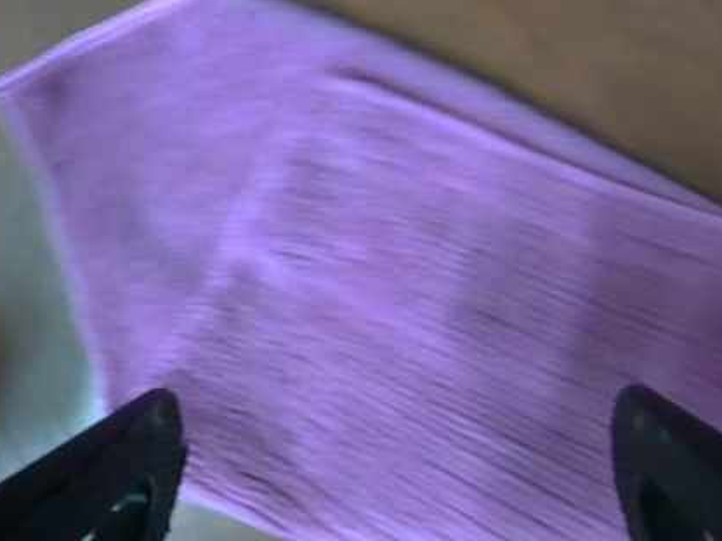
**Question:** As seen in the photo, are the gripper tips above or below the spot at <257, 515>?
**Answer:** above

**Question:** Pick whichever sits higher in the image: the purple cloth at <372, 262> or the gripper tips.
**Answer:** the purple cloth at <372, 262>

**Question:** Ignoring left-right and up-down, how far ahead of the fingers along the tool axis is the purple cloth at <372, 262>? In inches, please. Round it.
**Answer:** 3

